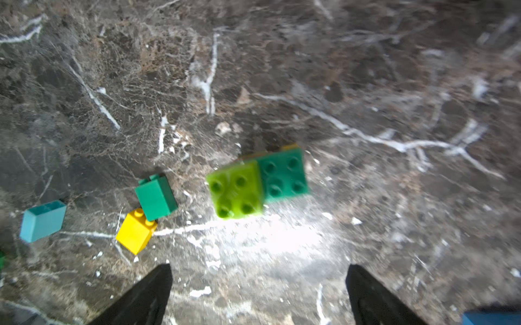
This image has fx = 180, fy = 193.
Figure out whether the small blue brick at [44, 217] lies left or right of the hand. left
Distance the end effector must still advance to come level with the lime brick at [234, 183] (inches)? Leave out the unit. 1.3
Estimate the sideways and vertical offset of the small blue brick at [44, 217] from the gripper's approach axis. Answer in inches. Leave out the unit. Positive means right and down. -10.2, 2.4
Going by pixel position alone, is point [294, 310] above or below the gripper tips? below
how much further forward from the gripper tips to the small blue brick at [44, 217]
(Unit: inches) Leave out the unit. 4.2
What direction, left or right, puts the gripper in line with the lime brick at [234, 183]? left
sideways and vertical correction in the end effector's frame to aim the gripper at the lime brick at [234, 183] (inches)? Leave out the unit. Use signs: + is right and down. -0.6, -1.1
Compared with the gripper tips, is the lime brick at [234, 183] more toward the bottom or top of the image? top
